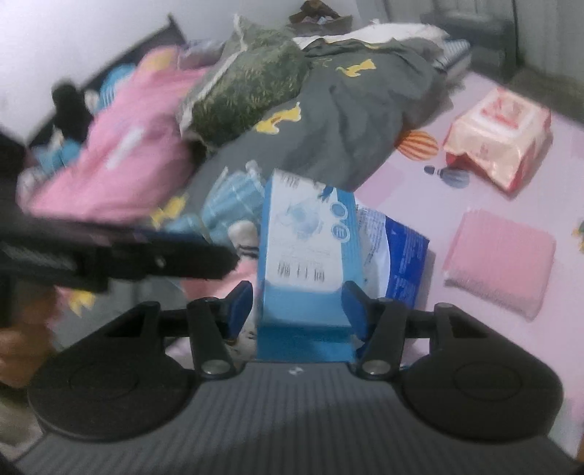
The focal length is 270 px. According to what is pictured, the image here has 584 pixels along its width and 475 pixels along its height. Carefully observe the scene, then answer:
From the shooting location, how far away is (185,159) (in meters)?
0.448

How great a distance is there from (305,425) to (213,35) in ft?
9.481

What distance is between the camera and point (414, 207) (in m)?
0.323

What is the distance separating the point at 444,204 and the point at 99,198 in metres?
0.547

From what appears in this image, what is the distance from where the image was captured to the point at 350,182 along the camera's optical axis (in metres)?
0.345

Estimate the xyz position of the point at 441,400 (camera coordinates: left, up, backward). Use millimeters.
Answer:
(-31, -36, -44)

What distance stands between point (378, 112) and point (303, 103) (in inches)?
4.43

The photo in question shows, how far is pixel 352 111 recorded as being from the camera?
0.372 m

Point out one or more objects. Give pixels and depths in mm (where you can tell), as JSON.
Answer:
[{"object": "blue-white wipes pack", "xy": [398, 256]}, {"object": "tissue box", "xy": [311, 256]}, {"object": "pink quilt", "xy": [120, 157], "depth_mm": 421}]

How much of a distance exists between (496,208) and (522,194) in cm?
5.4

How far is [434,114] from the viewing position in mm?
397

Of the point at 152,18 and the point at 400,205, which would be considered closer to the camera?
the point at 400,205

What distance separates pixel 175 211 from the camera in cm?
38.0

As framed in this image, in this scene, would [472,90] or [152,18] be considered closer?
[472,90]

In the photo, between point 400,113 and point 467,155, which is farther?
point 400,113

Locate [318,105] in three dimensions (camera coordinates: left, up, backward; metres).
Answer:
(-0.030, 0.185, -0.371)

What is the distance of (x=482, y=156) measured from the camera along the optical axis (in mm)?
266

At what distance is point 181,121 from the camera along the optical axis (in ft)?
1.391
